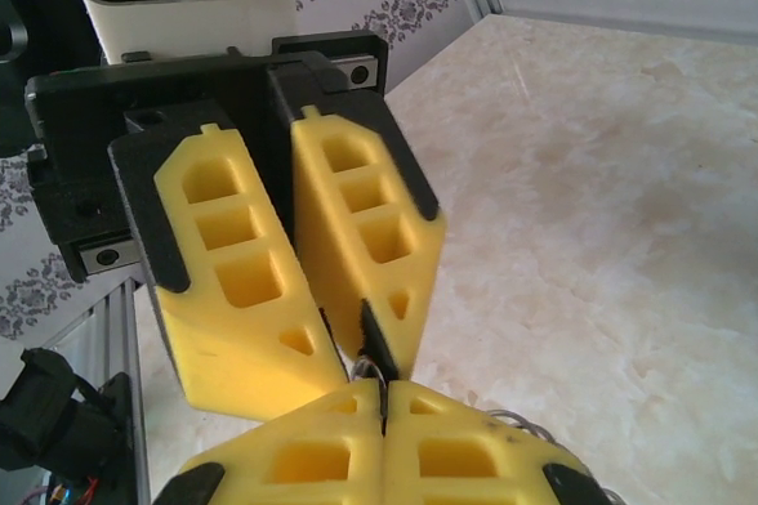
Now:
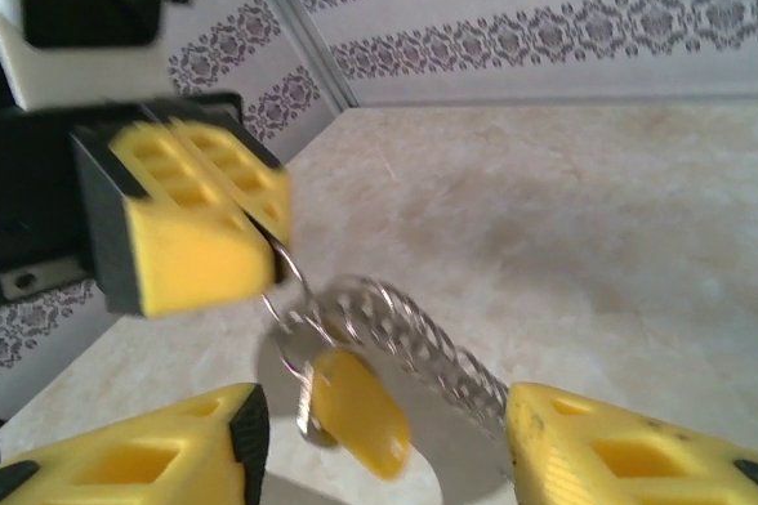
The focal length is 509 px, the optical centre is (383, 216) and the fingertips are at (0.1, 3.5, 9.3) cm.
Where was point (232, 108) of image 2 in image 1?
[373, 62]
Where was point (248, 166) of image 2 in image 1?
[390, 205]
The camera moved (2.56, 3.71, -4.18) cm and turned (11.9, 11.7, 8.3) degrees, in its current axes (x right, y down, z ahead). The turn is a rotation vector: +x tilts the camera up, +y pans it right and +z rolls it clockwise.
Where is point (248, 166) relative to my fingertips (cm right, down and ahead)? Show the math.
In image 1: (390, 205)
Lens distortion: small
Without the rotation = (390, 205) rotated by (-11.9, -11.7, -8.3) degrees = (290, 319)
Shift in y = 319 - 166 = 153 px
Pixels from centre = 319 - 216 = 103 px
Depth = (focal length * move down - pixels from centre * move ahead) / shift = (509 * 3.71 - 103 * (-4.18)) / 153 = (1888.39 - (-430.54)) / 153 = 2318.93 / 153 = 15.2 cm
Right of the camera = (x - centre x) * depth / focal length = (248 - 383) * 15.2 / 509 = -4.0 cm
Down from the camera = (y - centre y) * depth / focal length = (166 - 216) * 15.2 / 509 = -1.5 cm
Offset = (right, down, depth) - fingertips = (-4.0, -1.5, 15.2) - (0.1, 3.5, 9.3) = (-4.1, -5.0, 5.9) cm
Between the fingers? no
